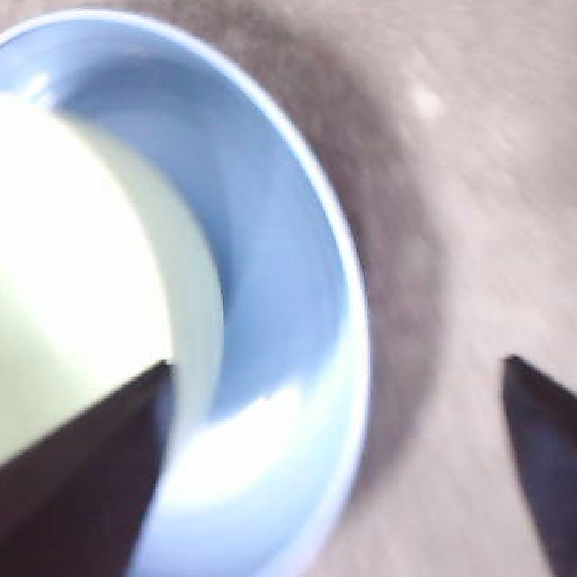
What's the remaining forward stroke to the bowl at pixel (25, 265) in inches? Reply in plain English.
=> About 4.5 inches.
Does the blue plate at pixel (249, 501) appear on the left or right relative to the tool tip? Reply in plain English.
=> Left, that's it.
How far must you still advance to be level with the blue plate in inches? Reply in plain English.
=> I'd say 2.6 inches.
